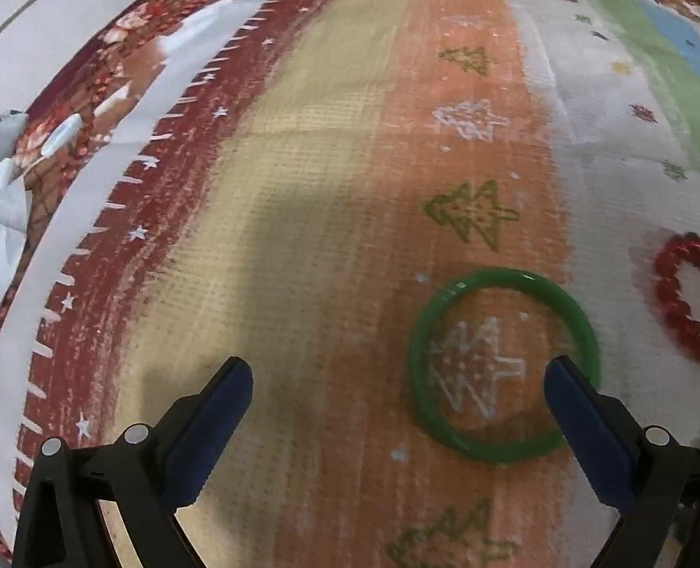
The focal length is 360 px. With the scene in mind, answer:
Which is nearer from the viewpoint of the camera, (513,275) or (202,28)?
(513,275)

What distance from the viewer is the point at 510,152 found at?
163 millimetres

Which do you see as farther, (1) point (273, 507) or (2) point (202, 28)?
(2) point (202, 28)

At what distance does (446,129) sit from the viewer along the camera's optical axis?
0.17 m

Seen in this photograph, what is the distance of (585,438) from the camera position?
0.07 m

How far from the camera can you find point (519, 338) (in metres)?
0.12

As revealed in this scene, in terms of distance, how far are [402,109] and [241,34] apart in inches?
8.37

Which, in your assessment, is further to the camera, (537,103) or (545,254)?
(537,103)

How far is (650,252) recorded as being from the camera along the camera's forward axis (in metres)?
0.13

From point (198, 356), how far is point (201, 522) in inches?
2.65

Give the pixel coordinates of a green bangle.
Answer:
[439, 436]

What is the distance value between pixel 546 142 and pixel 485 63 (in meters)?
0.09

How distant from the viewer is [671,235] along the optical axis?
12.8cm

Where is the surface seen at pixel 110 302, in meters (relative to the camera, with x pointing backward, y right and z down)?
(-0.152, -0.122, 0.011)

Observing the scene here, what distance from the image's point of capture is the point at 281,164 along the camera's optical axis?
180 mm

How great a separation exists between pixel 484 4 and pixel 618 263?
0.938 feet

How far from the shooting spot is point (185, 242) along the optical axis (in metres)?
0.17

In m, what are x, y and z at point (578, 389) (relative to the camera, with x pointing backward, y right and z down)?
(-0.080, 0.061, 0.030)
